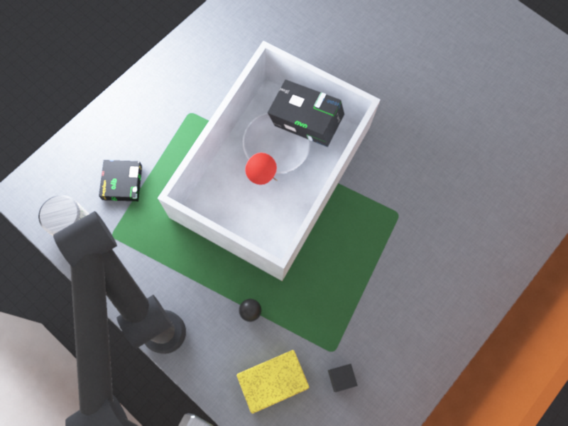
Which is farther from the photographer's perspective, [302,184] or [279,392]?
[302,184]

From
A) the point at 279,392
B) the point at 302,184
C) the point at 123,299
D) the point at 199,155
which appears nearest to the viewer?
the point at 123,299

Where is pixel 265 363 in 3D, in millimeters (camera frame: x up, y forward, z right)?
(-271, 1013, -34)

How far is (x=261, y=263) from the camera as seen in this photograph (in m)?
1.044

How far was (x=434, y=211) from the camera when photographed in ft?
3.746

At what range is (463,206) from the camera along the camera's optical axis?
1.147 meters

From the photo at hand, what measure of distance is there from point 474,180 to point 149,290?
0.695 metres

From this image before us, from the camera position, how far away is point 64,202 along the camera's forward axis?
1.013m

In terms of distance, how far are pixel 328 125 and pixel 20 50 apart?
1.573 m

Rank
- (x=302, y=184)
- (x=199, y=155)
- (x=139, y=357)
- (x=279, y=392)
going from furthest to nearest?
(x=139, y=357) → (x=302, y=184) → (x=199, y=155) → (x=279, y=392)

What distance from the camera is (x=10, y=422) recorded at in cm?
97.6

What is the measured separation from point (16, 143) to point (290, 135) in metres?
1.277

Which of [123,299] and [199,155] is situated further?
[199,155]

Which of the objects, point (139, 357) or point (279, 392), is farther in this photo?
point (139, 357)

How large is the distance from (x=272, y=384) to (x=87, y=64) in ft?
5.162

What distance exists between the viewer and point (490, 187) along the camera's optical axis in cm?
116.1

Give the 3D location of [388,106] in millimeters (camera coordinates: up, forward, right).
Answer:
(229, 1211, 225)

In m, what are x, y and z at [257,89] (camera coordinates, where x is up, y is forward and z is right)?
(0.264, 1.203, -0.057)

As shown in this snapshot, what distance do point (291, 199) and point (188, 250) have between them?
0.751ft

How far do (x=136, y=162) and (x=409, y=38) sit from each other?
66.2cm

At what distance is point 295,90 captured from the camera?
1094mm

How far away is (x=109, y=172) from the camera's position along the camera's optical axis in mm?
1120

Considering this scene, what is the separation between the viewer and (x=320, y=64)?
1.237 m
